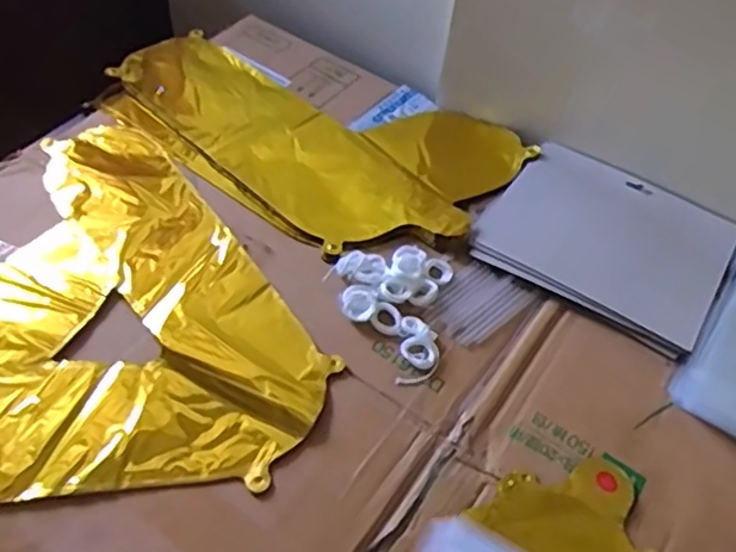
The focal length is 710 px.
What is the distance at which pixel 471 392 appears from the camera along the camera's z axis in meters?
0.544

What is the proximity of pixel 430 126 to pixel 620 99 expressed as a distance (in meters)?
0.192

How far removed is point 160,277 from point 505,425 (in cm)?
29.9

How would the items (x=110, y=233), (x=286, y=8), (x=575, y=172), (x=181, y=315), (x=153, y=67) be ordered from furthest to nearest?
(x=286, y=8)
(x=153, y=67)
(x=575, y=172)
(x=110, y=233)
(x=181, y=315)

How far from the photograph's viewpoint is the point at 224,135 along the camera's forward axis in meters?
0.698

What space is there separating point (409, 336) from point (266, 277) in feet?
0.436

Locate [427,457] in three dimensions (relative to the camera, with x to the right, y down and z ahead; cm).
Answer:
(4.3, 13.0, 50.7)

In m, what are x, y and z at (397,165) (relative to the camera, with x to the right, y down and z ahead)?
(0.029, -0.108, 0.696)

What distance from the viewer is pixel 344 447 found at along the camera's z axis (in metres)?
0.505

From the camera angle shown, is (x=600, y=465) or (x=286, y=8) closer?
(x=600, y=465)

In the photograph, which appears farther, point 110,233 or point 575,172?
point 575,172

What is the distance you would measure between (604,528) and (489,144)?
1.277 ft

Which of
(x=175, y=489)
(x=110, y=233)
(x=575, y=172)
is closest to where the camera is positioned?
(x=175, y=489)

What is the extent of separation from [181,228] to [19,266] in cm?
13.5

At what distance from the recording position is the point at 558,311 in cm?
60.1

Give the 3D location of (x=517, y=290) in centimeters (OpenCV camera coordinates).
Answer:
(12.8, 1.2, 61.1)

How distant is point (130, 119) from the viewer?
0.716m

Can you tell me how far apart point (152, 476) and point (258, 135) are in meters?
0.352

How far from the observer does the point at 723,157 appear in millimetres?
653

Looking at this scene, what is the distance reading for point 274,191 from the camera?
0.659 meters

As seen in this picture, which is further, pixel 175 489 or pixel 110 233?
pixel 110 233

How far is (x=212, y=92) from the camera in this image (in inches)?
29.32

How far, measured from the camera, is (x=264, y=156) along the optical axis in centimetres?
68.1
